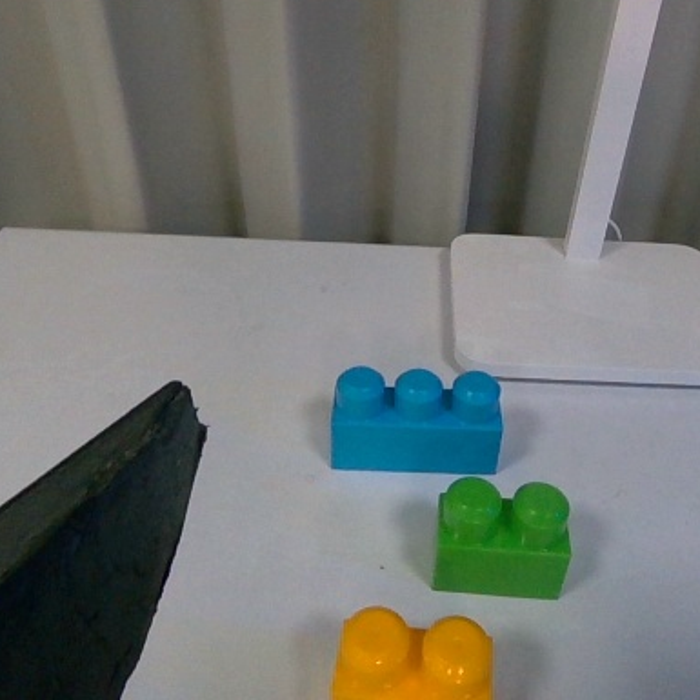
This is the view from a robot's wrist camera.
Query: gripper pushed 4.5 inches where it points... still short of the yellow block at pixel 415,662?
Result: no
Query: hmm, the yellow block at pixel 415,662... left of my hand or right?
Result: left
Query: wrist view, how much up or down to line the jaws with the yellow block at pixel 415,662?
Result: down by 8.2 inches
